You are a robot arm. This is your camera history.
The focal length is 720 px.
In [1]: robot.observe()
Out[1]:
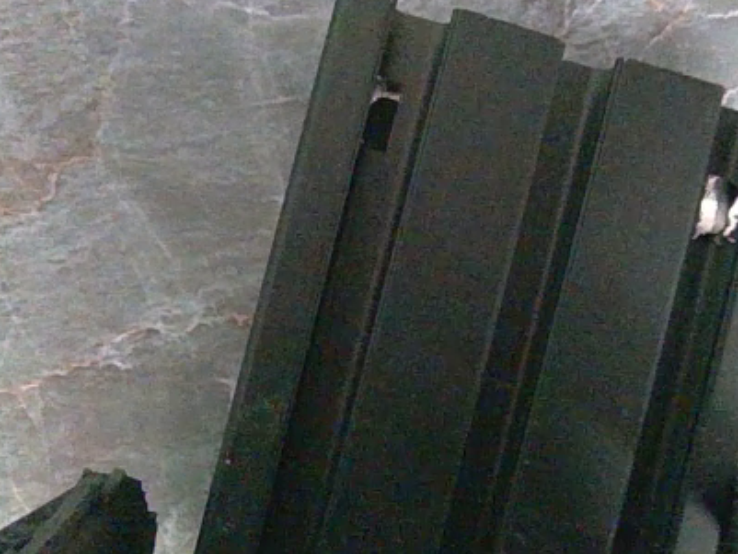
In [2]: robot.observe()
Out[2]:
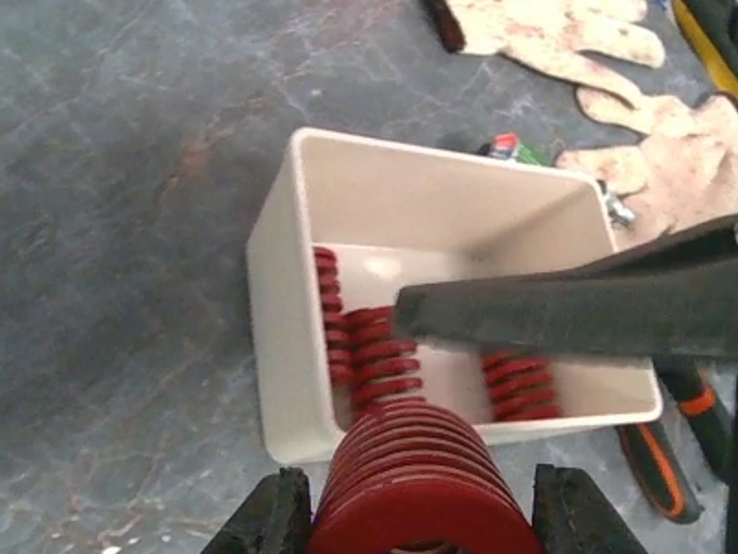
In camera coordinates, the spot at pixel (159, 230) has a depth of 293 millimetres.
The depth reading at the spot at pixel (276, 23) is 368 millimetres.
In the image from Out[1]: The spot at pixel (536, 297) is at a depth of 81 millimetres.
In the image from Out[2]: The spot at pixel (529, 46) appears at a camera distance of 446 millimetres.
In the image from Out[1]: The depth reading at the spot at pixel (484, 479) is 81 millimetres.
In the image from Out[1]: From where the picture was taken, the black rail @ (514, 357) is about 81 millimetres away.
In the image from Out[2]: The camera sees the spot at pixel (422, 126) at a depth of 385 millimetres.
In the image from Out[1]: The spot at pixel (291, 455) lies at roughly 80 millimetres from the camera.
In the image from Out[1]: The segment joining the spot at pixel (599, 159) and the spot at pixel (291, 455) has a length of 48 millimetres.
